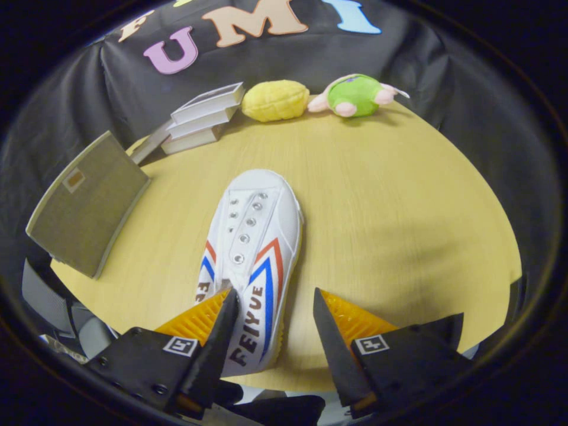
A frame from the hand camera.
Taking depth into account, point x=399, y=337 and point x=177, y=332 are 115 mm apart.
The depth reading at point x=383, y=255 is 173 mm.
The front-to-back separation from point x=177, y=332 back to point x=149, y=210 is 226 mm.
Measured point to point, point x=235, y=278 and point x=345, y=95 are 413 mm apart.
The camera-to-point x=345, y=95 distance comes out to 314 mm.
